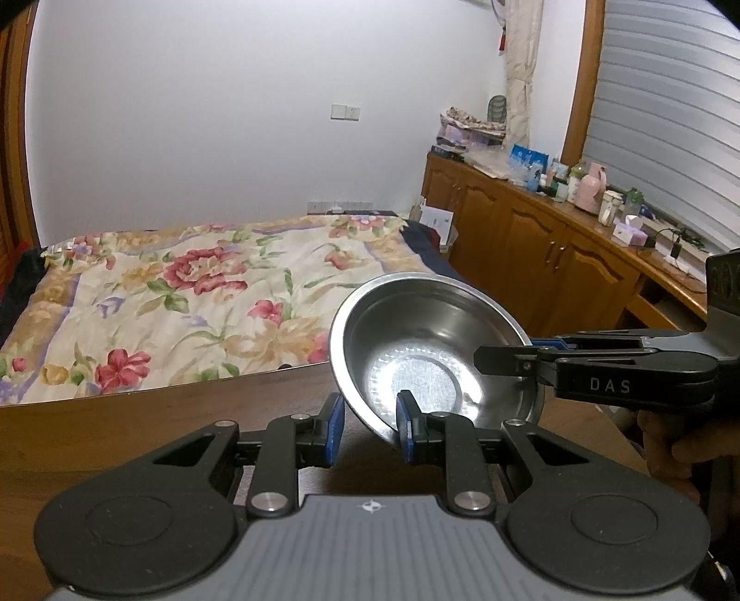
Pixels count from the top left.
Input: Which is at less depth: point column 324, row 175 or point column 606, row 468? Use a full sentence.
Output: Looking at point column 324, row 175 and point column 606, row 468, what sits nearer the lens is point column 606, row 468.
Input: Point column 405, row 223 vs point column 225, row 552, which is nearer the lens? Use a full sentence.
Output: Between point column 405, row 223 and point column 225, row 552, the one closer to the camera is point column 225, row 552.
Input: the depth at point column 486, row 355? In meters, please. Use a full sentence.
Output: Point column 486, row 355 is at a depth of 0.199 m.
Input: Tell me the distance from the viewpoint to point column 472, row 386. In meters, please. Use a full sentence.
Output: In camera coordinates, point column 472, row 386 has a depth of 0.219 m.
